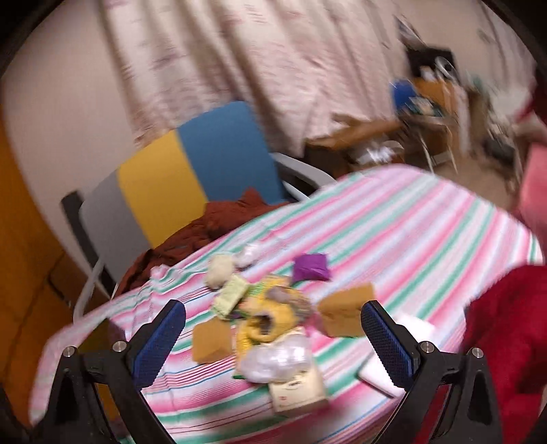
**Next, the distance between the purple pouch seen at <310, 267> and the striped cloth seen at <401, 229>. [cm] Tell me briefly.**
Just about 19.8 cm.

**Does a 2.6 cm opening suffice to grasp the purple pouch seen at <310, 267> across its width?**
No

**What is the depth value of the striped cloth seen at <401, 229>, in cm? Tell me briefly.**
It's 34.9 cm away.

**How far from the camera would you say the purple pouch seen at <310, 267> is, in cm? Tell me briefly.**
33.1 cm, roughly.

